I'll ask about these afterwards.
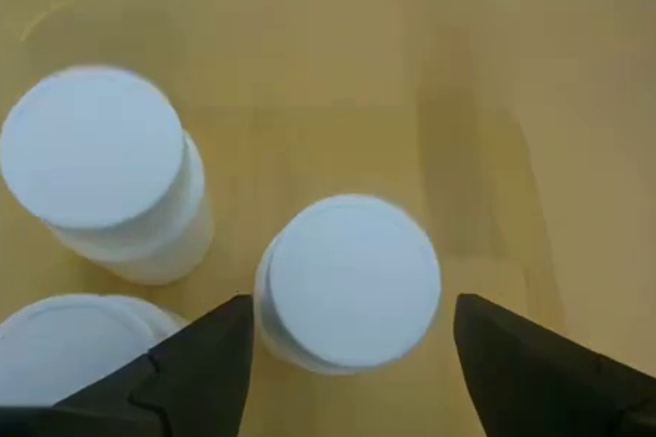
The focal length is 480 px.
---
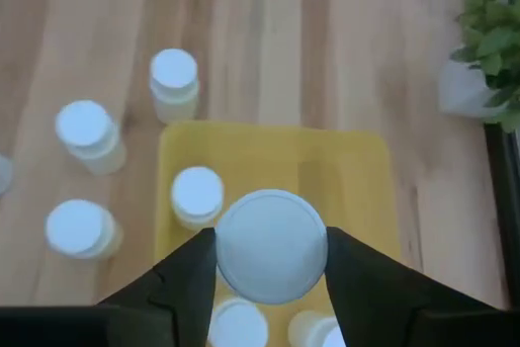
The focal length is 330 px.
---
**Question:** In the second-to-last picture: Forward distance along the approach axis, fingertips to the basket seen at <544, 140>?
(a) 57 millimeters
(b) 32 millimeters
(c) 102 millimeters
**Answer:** c

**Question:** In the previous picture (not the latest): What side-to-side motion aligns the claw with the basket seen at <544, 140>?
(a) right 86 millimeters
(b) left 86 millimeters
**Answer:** a

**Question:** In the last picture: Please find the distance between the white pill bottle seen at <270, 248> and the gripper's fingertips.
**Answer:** 7 millimeters

